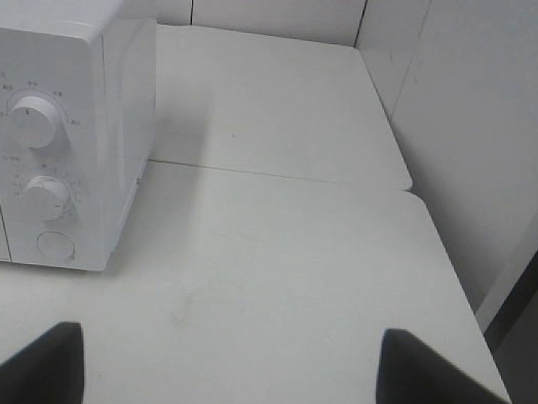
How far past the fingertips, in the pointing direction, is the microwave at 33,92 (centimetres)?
About 31.4 centimeters
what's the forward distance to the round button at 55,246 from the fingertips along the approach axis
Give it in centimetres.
About 35.8 centimeters
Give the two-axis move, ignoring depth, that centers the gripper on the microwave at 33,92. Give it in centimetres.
Left 15.2 centimeters, up 2.7 centimeters
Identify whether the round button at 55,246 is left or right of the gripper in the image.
Left
